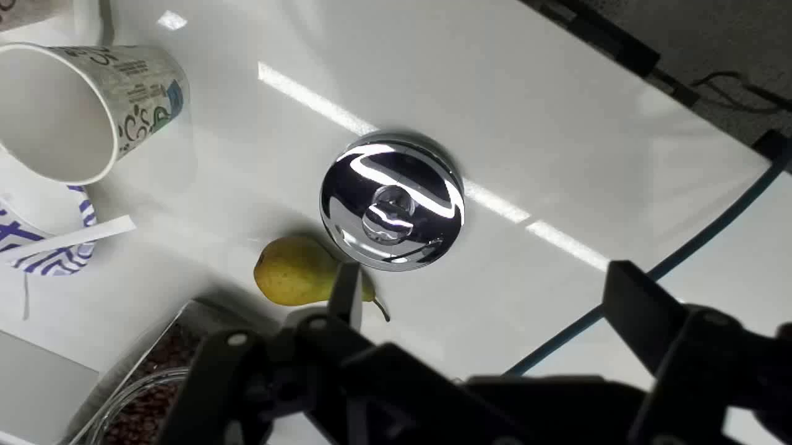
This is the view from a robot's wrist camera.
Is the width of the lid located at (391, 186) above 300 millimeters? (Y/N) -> N
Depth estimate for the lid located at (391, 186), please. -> approx. 384 millimeters
